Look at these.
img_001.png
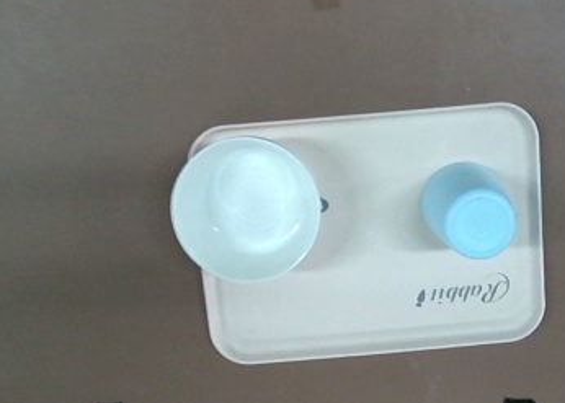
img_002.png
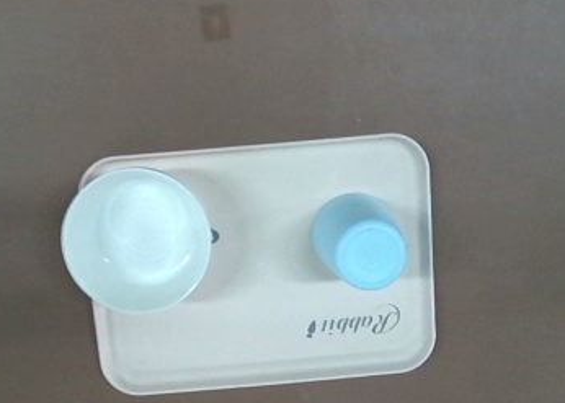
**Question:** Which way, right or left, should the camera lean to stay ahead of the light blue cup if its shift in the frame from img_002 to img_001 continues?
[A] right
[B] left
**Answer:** A

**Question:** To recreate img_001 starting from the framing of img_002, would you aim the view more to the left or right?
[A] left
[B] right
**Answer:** A

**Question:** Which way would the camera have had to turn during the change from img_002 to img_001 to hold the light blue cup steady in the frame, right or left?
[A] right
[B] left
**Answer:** A

